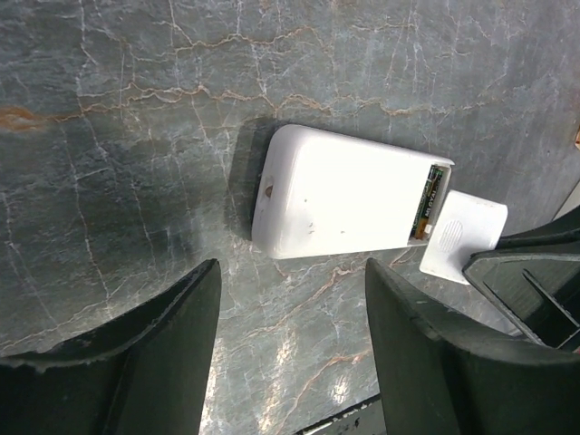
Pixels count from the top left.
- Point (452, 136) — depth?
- about 247 mm
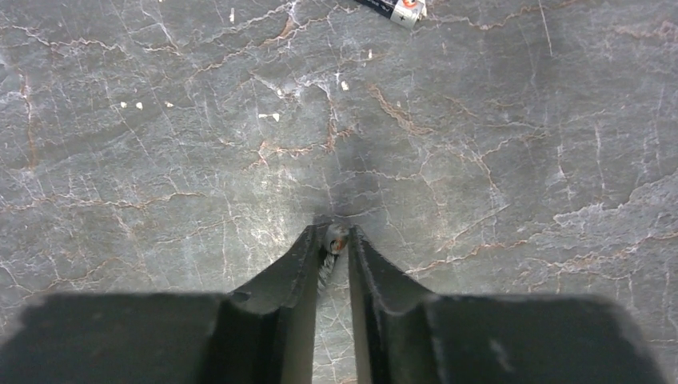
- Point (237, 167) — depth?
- about 152 mm
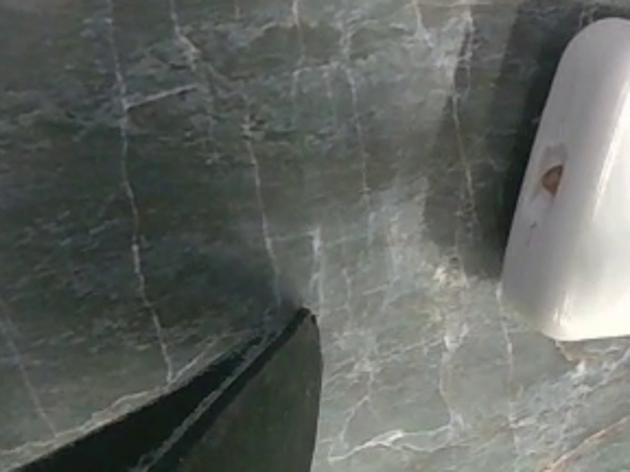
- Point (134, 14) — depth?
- about 126 mm
